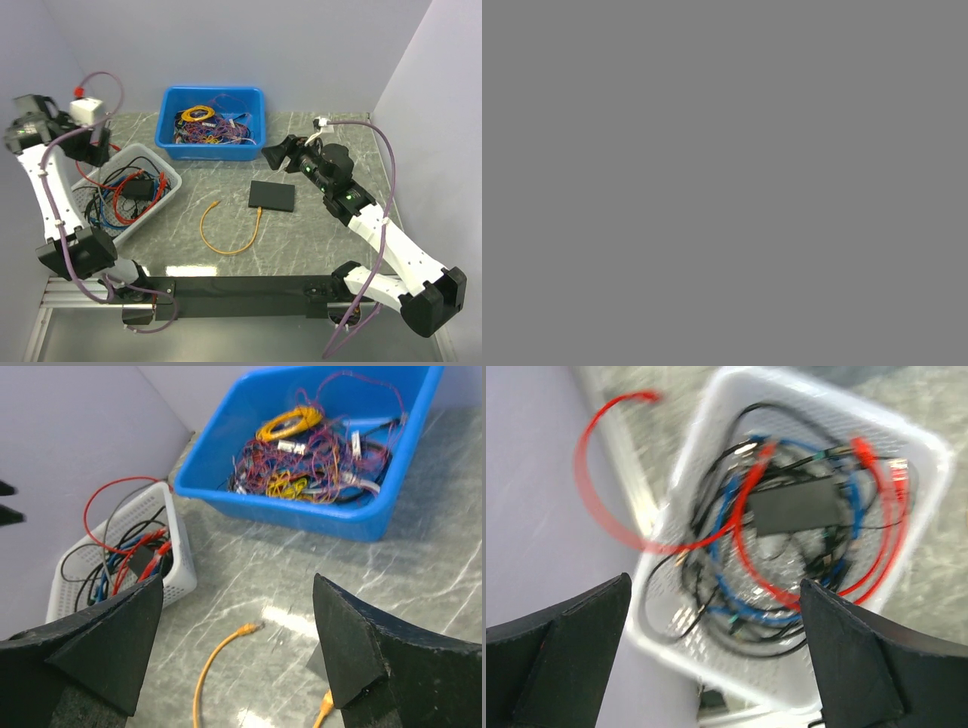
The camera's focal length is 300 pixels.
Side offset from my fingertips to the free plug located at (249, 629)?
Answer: 0.8 cm to the right.
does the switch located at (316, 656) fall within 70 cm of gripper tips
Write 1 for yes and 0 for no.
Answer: 1
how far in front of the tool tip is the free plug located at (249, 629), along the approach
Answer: 11.7 cm.
